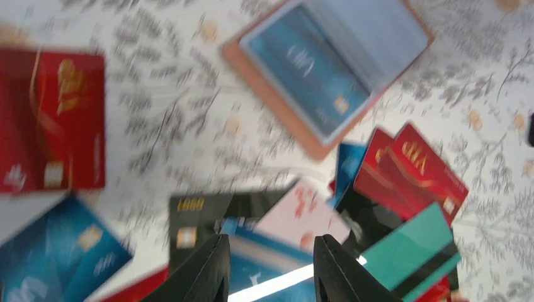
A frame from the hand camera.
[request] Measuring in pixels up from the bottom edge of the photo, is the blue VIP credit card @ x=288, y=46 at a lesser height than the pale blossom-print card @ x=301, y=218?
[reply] No
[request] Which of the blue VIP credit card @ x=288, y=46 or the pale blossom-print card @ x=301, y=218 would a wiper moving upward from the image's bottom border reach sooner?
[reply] The pale blossom-print card
